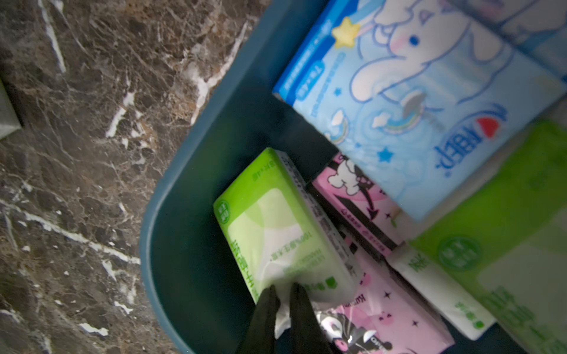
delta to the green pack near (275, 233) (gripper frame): left by 0.3 cm, up by 2.7 cm and forward by 0.9 cm
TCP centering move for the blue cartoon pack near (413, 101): right by 4.1 cm and up by 8.1 cm
